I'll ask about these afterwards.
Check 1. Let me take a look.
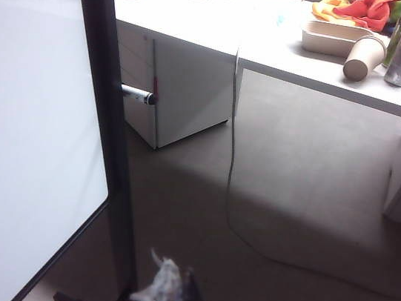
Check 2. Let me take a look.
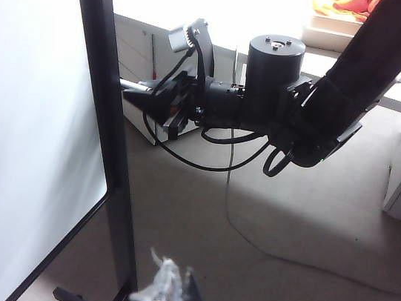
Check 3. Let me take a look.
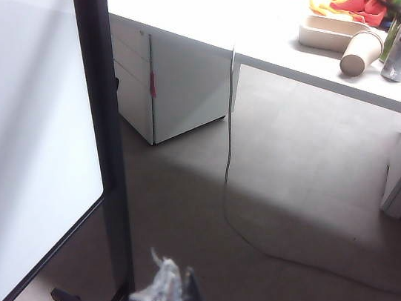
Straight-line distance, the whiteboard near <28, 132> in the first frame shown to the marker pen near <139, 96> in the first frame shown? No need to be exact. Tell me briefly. Straight line: 15 cm.
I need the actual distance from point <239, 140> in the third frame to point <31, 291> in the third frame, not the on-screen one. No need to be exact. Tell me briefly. I'd say 111 cm.
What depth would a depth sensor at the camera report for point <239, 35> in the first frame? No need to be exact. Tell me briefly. Roughly 89 cm from the viewpoint.
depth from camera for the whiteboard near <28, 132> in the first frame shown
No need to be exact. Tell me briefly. That's 36 cm.
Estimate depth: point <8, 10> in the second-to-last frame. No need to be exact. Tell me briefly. The camera is 29 cm from point <8, 10> in the second-to-last frame.
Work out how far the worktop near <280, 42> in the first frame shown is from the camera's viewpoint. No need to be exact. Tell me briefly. About 88 cm.
